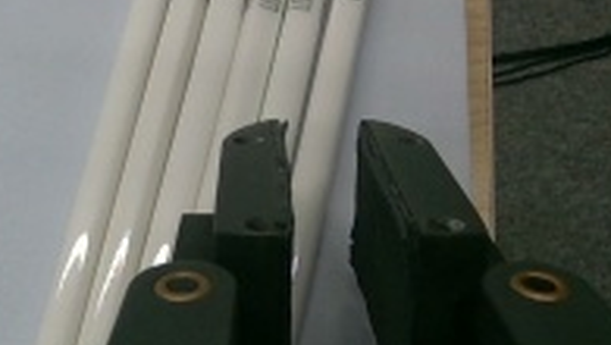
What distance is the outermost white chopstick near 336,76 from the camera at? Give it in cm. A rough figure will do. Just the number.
13
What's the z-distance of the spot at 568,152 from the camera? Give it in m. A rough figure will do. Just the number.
0.91
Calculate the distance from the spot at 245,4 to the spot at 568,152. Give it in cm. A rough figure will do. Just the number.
85
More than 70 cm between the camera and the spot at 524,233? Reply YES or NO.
YES
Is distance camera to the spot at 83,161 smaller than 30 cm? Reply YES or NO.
YES
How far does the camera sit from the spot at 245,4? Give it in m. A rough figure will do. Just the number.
0.14
